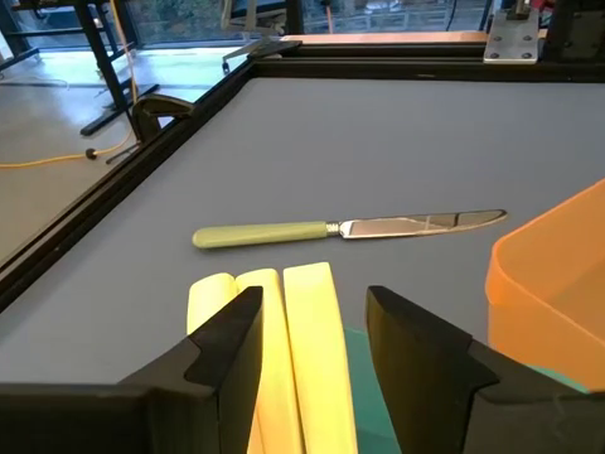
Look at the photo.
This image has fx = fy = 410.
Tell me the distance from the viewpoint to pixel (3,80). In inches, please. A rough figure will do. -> 138
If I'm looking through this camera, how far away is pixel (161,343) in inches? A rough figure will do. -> 9
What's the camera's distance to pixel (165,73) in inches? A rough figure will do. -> 123
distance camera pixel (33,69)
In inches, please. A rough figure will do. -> 140
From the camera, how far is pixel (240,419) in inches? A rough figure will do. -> 3
